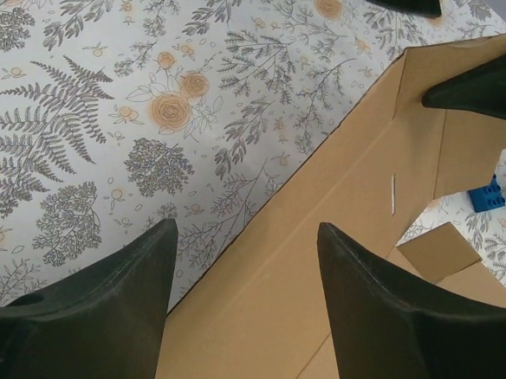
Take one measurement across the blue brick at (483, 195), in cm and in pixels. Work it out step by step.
Physical span: about 3.7 cm
Edge pixels: (471, 200), (500, 190)
Span in the image = sqrt((500 - 471)^2 + (200 - 190)^2) = 31 px
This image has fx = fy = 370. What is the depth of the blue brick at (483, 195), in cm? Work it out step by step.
Distance from the camera = focal length * physical span / span in the image = 370 * 3.7 / 31 = 44.2 cm
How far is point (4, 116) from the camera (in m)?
0.320
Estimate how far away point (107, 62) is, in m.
0.364
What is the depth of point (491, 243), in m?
0.468
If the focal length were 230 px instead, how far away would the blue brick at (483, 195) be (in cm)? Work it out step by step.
Distance from the camera = focal length * physical span / span in the image = 230 * 3.7 / 31 = 27.5 cm
